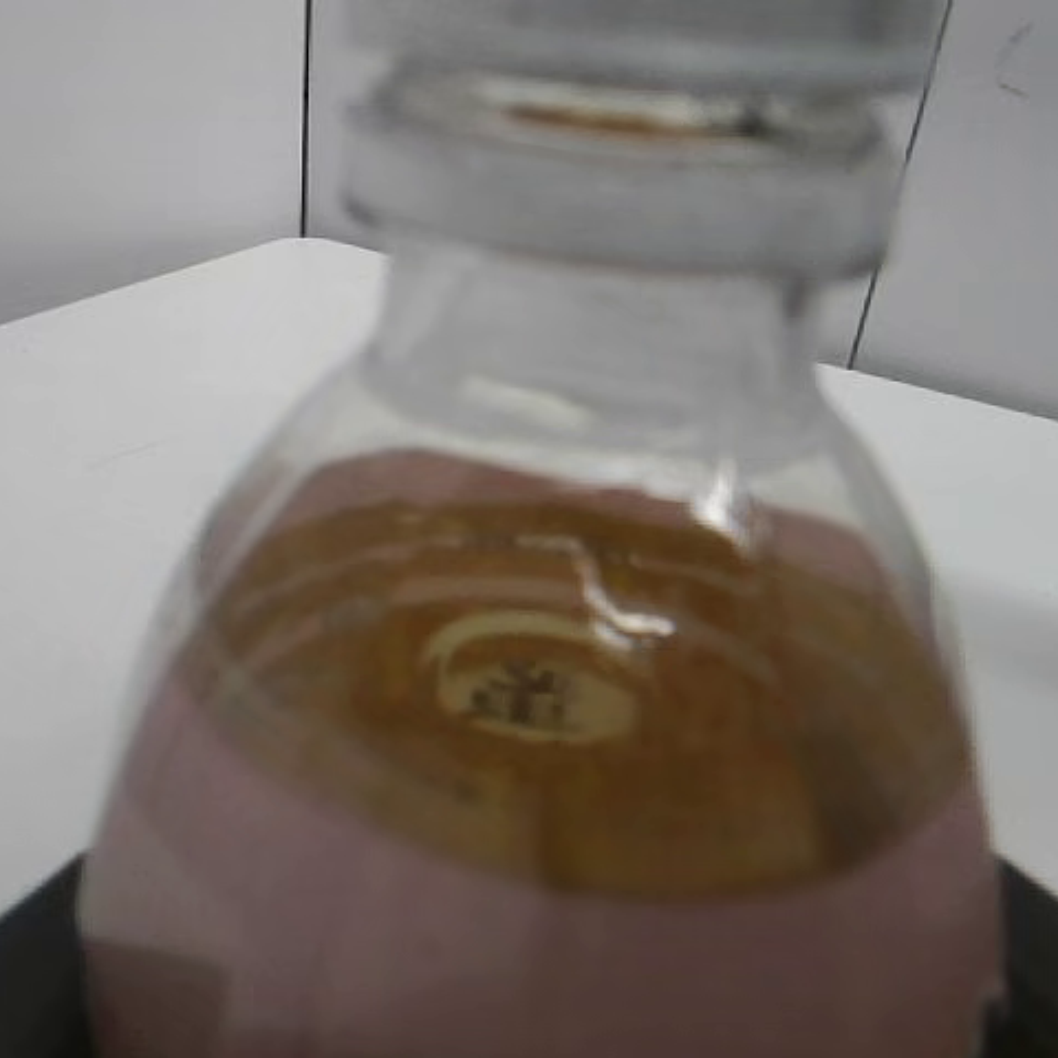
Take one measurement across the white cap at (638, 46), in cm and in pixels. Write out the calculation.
Real span ≈ 33.1 cm
Edges: (371, 46), (931, 46)
Span in the image = 931 - 371 = 560 px
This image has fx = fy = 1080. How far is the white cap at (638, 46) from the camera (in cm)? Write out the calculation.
Depth = focal length · real span / span in the image = 1080 · 33.1 / 560 = 63.8 cm
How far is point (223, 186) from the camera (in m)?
0.705
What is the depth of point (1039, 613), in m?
0.409
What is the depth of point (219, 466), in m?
0.442
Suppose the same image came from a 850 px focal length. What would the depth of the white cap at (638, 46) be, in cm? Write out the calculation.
Depth = focal length · real span / span in the image = 850 · 33.1 / 560 = 50.2 cm
